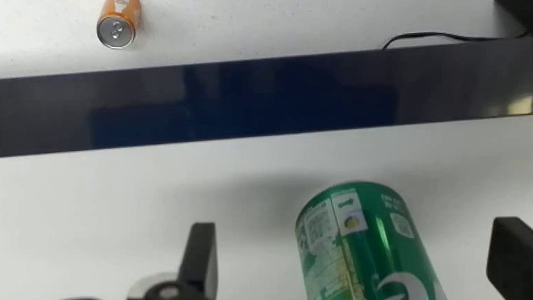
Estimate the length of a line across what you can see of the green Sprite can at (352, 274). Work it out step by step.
Real span ≈ 5.4 cm
Opposite edges: (304, 284), (429, 260)
Span in the image = sqrt((429 - 304)^2 + (284 - 260)^2) = 127 px
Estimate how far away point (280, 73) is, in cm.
26.9
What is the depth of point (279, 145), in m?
0.230
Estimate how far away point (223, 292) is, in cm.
29.2
